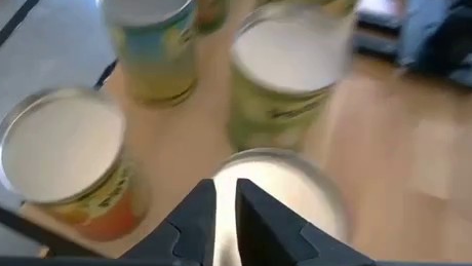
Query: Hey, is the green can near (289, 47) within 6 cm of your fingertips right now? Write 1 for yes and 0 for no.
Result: 0
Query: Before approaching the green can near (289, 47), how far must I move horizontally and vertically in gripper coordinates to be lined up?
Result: right by 4.7 cm and up by 3.7 cm
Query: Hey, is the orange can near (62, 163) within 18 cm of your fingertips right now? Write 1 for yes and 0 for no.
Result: 1
